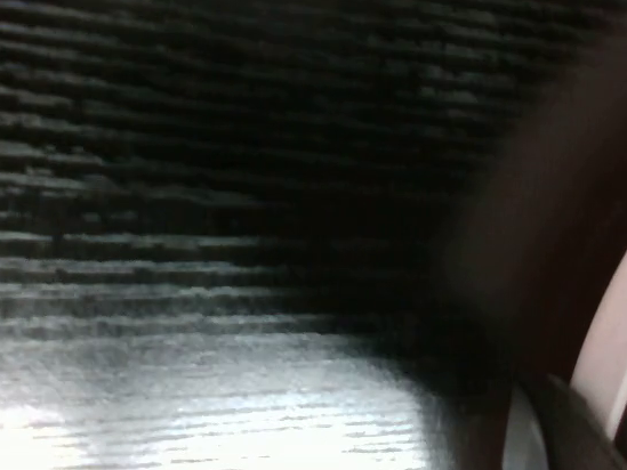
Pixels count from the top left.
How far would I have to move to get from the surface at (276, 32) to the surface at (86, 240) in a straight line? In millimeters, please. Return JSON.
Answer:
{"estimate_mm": 47}
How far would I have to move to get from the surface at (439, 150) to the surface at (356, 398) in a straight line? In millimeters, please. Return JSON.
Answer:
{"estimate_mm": 50}
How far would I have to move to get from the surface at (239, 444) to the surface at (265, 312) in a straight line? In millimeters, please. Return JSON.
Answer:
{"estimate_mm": 26}
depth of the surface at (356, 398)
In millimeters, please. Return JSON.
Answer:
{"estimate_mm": 133}
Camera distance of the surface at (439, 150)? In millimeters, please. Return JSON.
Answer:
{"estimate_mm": 126}
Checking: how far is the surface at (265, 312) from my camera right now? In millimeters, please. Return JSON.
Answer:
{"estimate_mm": 124}
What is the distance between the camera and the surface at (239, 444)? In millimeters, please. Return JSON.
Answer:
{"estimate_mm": 129}
